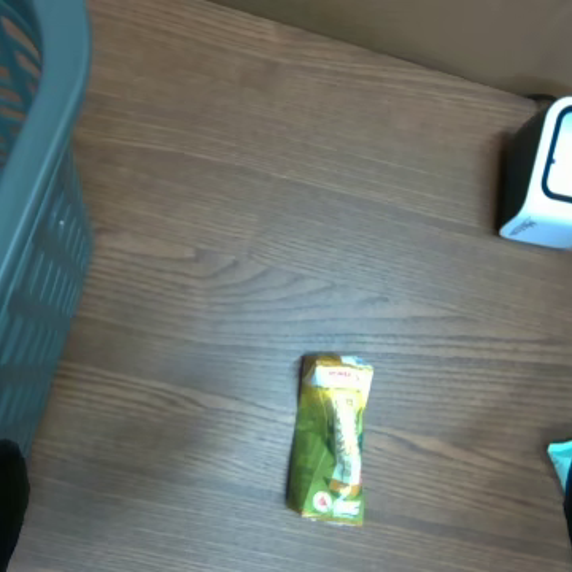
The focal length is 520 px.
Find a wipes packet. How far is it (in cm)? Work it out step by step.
Pixel: (326, 463)
Opposite edges: (324, 519), (335, 356)
Size in the image = √((335 − 324)² + (519 − 356)²) = 163 px
Actual size ≈ 12.9 cm
Depth = focal length × actual size ÷ size in the image = 520 × 12.9 ÷ 163 = 41.2 cm
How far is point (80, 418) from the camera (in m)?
0.434
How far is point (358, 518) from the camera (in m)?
0.416
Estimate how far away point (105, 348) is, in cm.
44.6
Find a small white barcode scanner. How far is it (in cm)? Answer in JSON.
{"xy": [566, 153], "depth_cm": 46.5}
